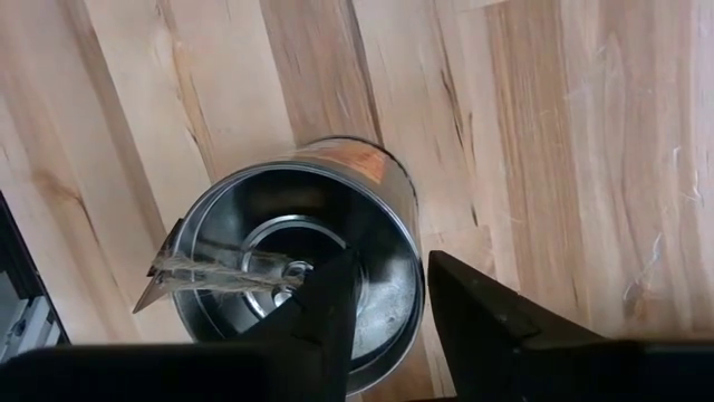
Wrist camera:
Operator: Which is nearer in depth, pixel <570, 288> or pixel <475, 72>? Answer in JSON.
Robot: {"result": "pixel <475, 72>"}
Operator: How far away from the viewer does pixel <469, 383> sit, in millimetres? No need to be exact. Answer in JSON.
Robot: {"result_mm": 77}
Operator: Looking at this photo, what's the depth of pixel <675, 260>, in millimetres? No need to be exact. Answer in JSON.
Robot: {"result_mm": 179}
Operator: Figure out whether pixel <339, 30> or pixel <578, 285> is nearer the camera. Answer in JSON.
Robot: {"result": "pixel <339, 30>"}
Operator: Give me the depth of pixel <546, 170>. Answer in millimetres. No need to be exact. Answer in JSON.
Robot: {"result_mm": 172}
